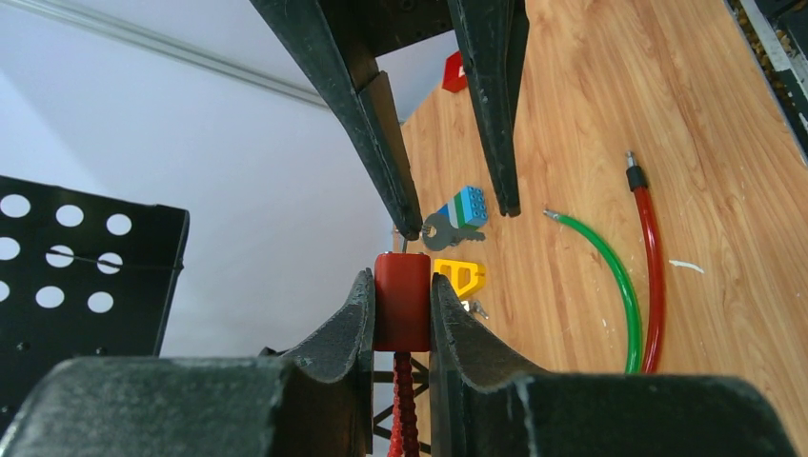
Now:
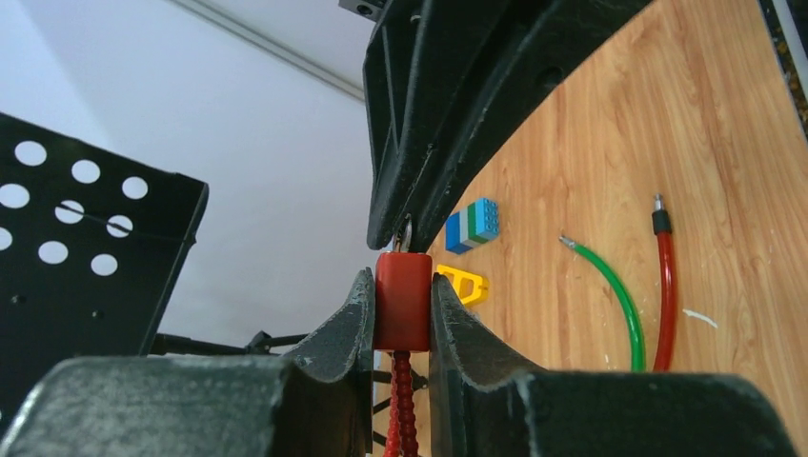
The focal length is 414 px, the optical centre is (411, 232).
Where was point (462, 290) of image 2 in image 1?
[460, 280]
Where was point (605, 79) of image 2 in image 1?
[565, 49]
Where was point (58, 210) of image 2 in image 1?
[49, 256]
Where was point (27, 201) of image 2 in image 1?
[18, 251]
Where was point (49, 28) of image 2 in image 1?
[31, 91]
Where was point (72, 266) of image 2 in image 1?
[70, 307]
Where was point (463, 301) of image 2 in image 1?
[462, 292]
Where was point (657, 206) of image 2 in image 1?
[630, 162]
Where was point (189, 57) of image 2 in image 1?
[167, 97]
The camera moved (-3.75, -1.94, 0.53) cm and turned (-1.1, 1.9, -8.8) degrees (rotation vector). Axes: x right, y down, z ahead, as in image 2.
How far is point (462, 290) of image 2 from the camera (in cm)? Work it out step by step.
Same point in image 1: (460, 280)
Lens distortion: small
Without the rotation = (460, 280) rotated by (1.1, -1.9, 8.8) degrees = (439, 278)
Disparity in x = 439 − 462 = -23 px
Pixels from centre = 439 − 411 = 28 px
Depth = (focal length × move right − pixels from centre × move ahead) / disparity = (414 × (-3.75) − 28 × 0.53) / (-23) = (-1552.5 − 14.84) / (-23) = -1567.34 / (-23) = 68.1 cm
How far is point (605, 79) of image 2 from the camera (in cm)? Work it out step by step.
Same point in image 1: (565, 49)
Lens distortion: small
Without the rotation = (565, 49) rotated by (1.1, -1.9, 8.8) degrees = (577, 67)
Disparity in x = 577 − 605 = -28 px
Pixels from centre = 577 − 411 = 166 px
Depth = (focal length × move right − pixels from centre × move ahead) / disparity = (414 × (-3.75) − 166 × 0.53) / (-28) = (-1552.5 − 87.98) / (-28) = -1640.48 / (-28) = 58.6 cm
